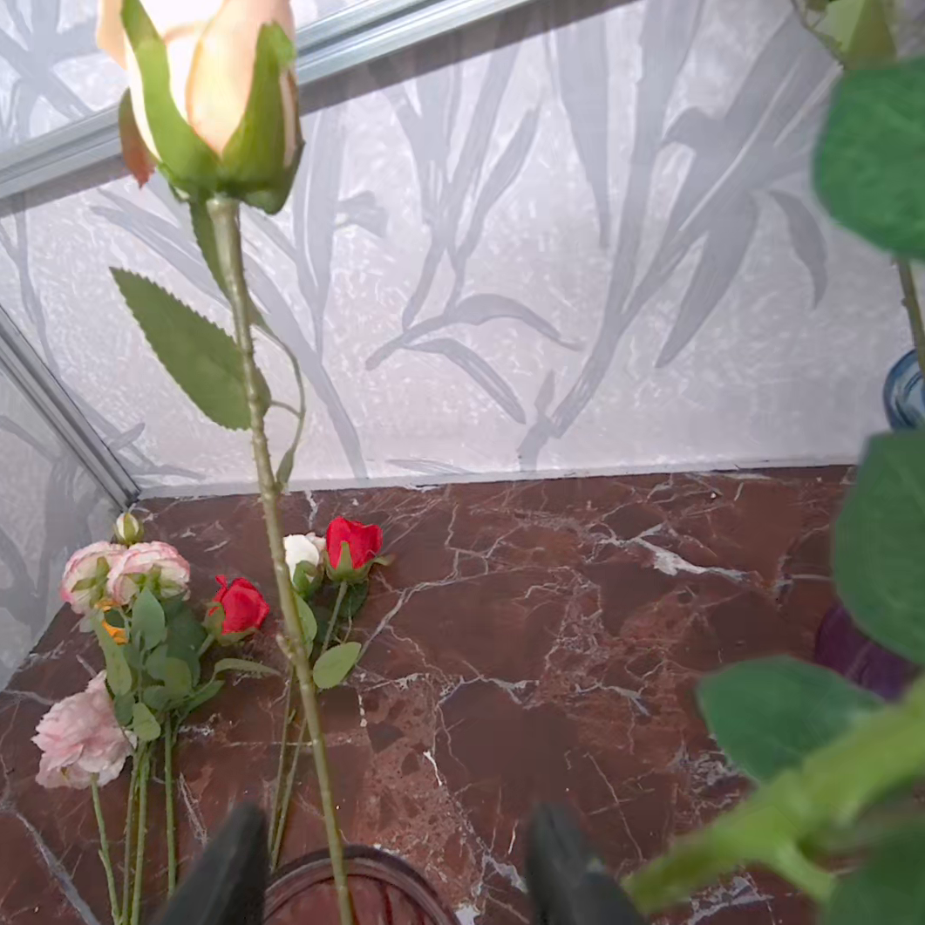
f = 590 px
Check: the upright peach rose at pixel <207, 64> lies to the left of the end effector? Reply YES or NO.
Answer: YES
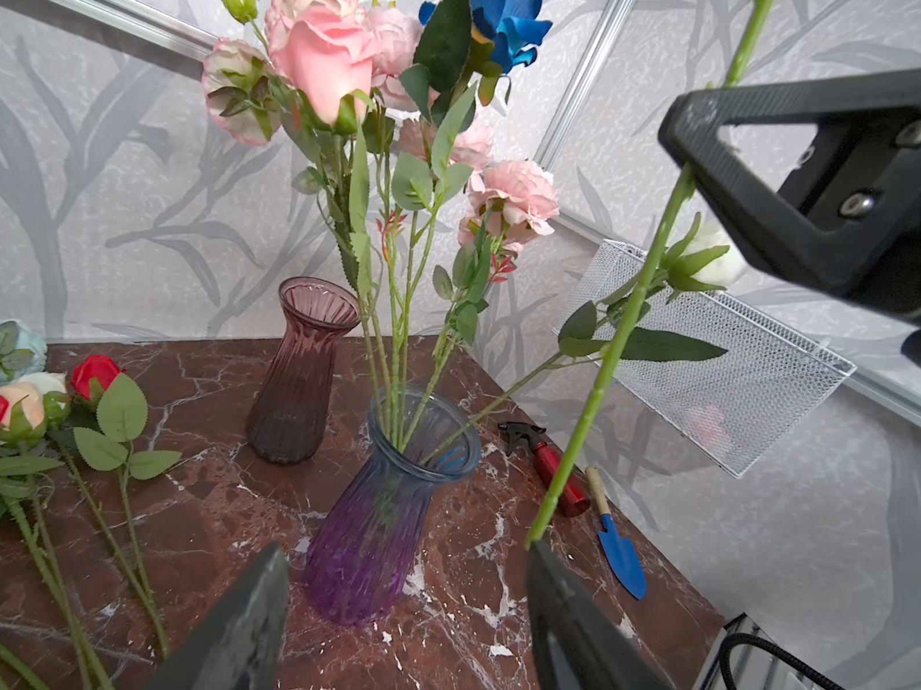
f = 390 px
Check: the purple vase lies to the left of the end effector? Reply YES or NO.
Answer: YES
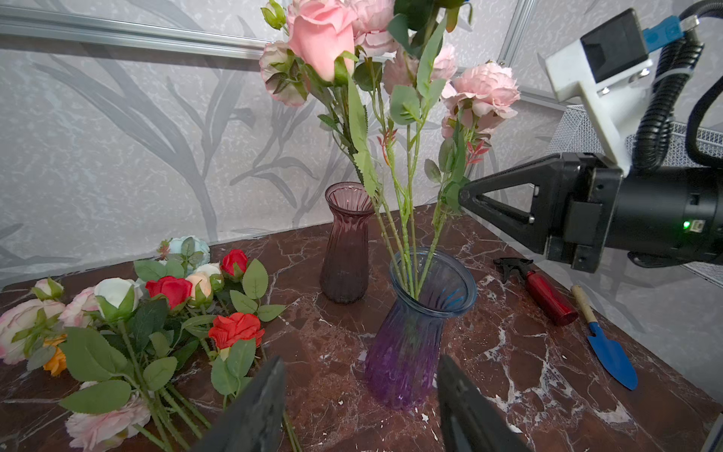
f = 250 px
Check: the dusky-pink vase lies to the left of the end effector? Reply YES or NO.
Answer: YES
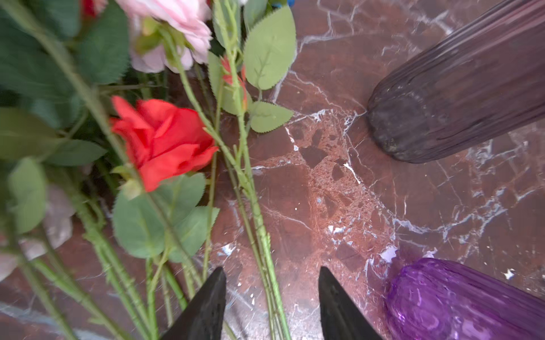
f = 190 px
Check: the red rose lies to the left of the end effector? Reply YES or NO.
Answer: YES
